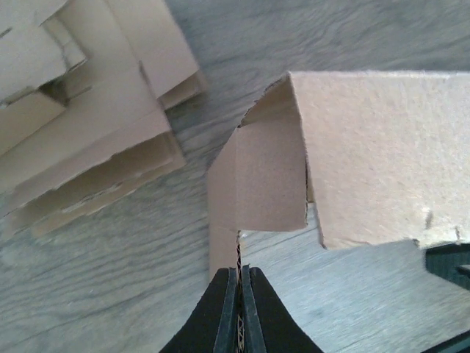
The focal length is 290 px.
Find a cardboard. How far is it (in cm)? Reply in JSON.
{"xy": [376, 143], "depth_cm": 7.5}
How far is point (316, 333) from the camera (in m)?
0.323
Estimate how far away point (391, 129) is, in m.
0.077
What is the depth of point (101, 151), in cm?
27.8
